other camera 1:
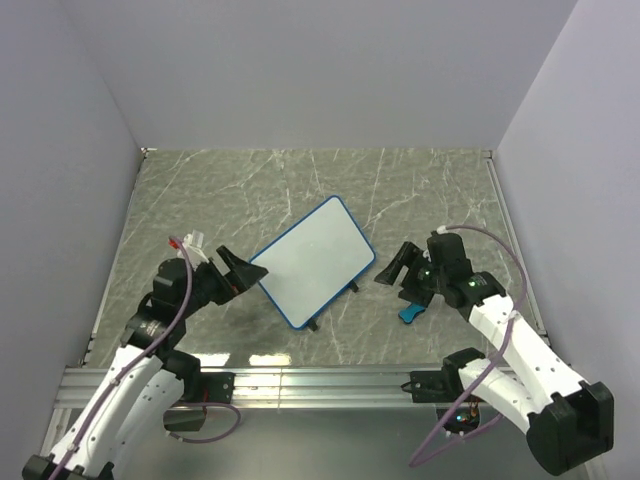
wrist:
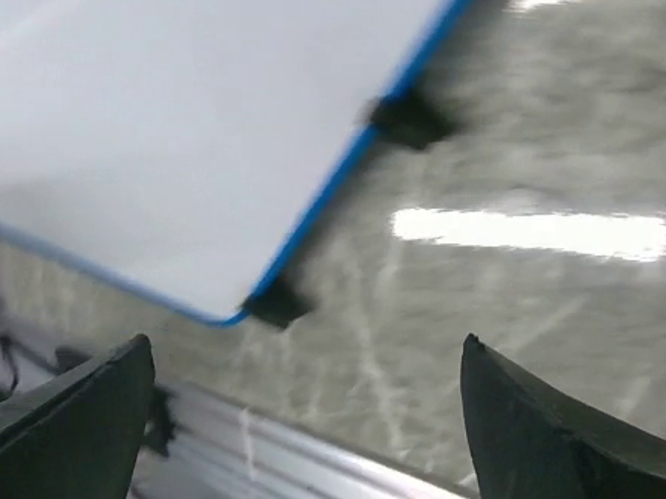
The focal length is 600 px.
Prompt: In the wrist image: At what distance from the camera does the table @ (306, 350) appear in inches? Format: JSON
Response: {"value_in": 14.7}

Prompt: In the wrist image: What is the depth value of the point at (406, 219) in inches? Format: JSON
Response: {"value_in": 11.6}

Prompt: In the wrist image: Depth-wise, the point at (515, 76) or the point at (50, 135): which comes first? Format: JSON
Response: {"value": "point at (515, 76)"}

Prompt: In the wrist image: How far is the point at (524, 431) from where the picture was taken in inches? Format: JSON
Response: {"value_in": 4.0}

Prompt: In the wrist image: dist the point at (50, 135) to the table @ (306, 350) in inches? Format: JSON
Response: {"value_in": 7.4}

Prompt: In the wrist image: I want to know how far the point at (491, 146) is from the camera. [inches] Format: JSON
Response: {"value_in": 10.1}

